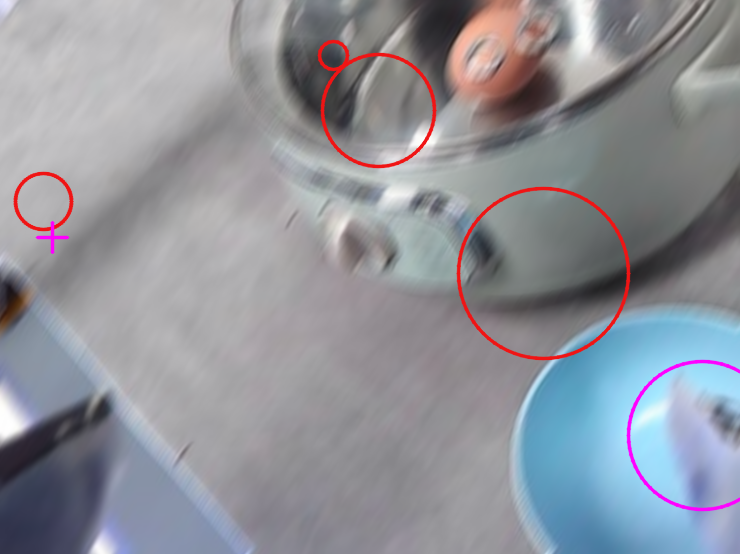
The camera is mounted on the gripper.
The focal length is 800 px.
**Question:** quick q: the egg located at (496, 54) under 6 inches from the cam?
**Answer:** no

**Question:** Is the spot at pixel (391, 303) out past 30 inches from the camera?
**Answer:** no

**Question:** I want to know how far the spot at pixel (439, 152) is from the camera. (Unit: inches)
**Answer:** 12.3

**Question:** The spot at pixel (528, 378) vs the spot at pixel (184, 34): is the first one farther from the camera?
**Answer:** no

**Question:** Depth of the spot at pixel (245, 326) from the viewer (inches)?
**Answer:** 19.3

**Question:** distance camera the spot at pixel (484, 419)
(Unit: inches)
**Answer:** 15.7

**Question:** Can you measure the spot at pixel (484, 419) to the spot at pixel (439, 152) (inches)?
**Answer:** 5.9

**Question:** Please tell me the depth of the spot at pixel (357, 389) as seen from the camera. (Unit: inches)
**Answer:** 17.2

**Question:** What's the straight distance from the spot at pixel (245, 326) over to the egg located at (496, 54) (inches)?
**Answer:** 9.3

